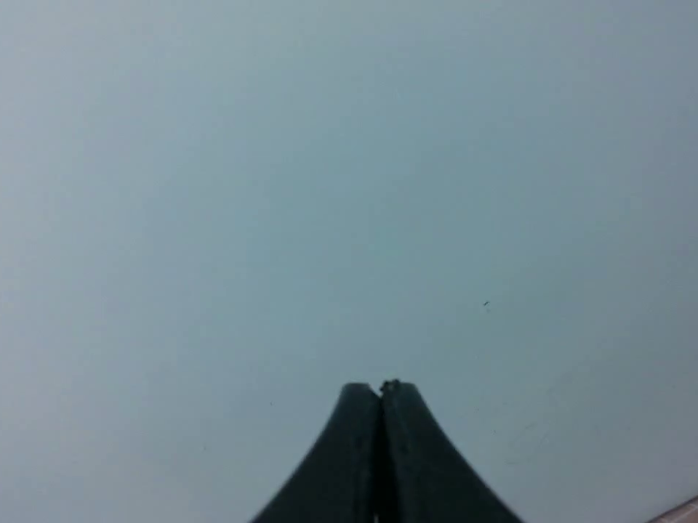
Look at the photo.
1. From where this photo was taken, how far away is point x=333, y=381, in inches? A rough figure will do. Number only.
20
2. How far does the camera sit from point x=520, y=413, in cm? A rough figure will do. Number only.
61
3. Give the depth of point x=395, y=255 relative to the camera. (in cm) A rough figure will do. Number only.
49
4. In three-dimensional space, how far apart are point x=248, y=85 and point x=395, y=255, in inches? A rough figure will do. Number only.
6
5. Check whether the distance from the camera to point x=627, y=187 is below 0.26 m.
no
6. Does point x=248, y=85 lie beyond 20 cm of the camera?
yes
